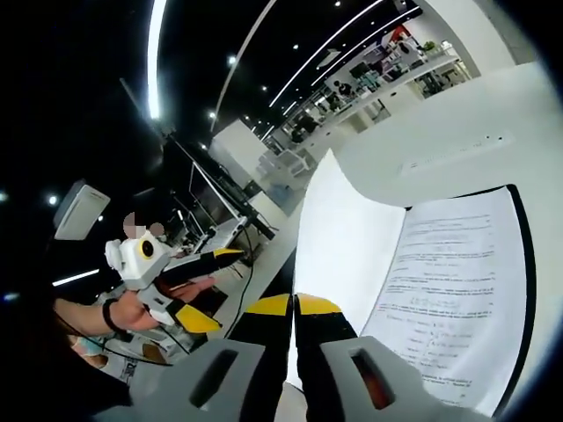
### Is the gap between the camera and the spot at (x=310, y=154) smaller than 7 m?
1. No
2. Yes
2.

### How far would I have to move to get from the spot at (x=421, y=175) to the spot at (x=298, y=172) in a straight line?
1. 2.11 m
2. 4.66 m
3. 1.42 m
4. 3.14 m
4.

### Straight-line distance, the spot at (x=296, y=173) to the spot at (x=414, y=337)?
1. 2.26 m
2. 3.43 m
2.

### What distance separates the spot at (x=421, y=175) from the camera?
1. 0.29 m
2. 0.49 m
1.

